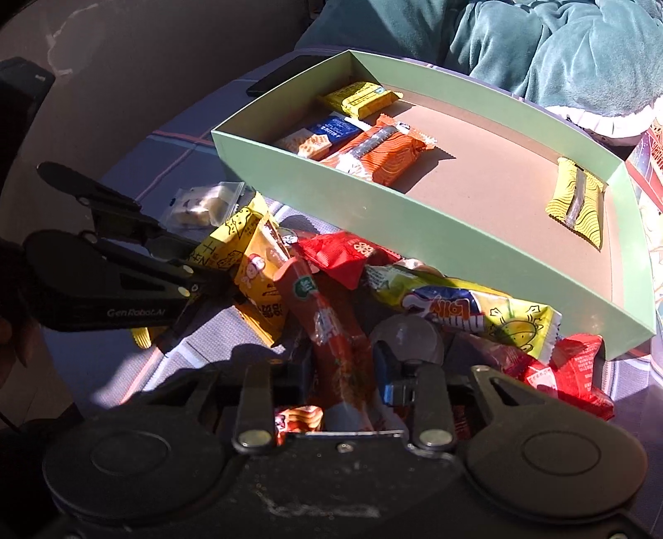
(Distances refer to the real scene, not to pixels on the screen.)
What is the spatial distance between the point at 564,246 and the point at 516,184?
82 mm

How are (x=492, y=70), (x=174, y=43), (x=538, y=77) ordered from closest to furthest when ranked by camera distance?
(x=538, y=77)
(x=492, y=70)
(x=174, y=43)

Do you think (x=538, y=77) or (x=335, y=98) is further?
(x=538, y=77)

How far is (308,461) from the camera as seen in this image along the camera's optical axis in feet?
0.163

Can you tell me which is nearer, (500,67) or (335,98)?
(335,98)

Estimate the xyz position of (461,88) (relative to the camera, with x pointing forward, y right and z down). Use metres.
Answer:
(0.298, 0.138, -0.216)

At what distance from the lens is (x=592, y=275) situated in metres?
0.216

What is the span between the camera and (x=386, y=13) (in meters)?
0.430

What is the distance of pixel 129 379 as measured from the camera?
0.562 feet

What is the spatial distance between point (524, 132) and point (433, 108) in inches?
4.65

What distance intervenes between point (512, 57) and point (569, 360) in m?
0.548

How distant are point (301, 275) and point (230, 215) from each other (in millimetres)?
105

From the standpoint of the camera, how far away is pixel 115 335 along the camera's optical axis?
0.188 metres

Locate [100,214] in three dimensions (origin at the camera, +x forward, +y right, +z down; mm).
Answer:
(136, -143, -33)

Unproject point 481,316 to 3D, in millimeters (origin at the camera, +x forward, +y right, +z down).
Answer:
(143, 69, 22)

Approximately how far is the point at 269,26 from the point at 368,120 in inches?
43.01

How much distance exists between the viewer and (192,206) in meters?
0.228

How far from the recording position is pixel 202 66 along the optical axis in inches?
32.26

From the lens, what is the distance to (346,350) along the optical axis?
0.411ft

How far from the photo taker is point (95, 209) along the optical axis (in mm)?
129

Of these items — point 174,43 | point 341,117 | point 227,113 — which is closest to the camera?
point 341,117

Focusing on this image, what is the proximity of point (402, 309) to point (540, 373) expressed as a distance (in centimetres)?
9.5

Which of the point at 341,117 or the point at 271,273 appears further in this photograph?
the point at 341,117
